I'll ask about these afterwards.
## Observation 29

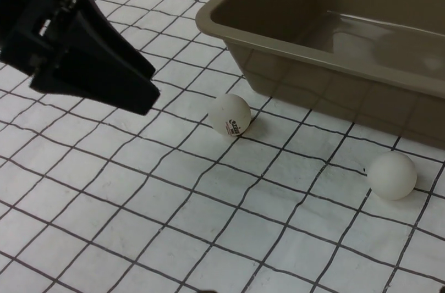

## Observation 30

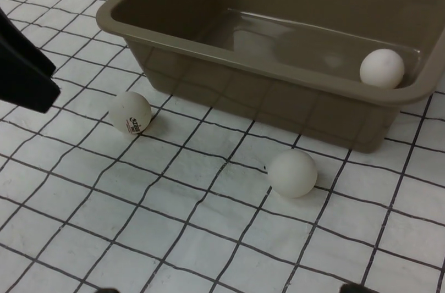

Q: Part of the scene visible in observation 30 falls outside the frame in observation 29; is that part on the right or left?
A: right
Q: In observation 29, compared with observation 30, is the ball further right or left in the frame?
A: right
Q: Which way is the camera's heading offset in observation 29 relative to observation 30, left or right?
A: left
